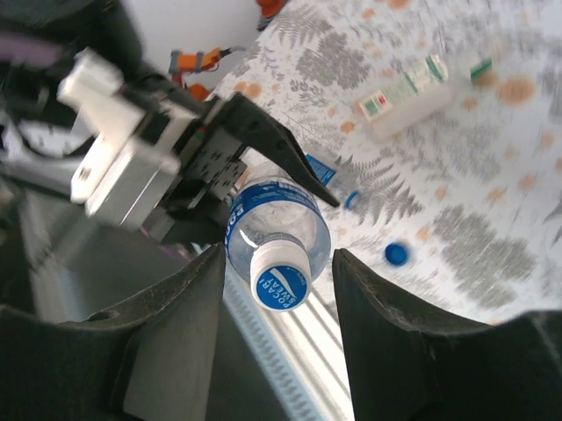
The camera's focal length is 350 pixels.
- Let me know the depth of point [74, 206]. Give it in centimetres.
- It's about 91.8 cm away.
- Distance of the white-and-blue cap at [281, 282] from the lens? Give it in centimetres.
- Roughly 16.3 cm from the viewpoint.
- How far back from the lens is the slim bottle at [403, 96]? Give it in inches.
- 17.9 in from the camera.
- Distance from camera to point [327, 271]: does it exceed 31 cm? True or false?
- True.
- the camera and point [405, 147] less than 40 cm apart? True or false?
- False.
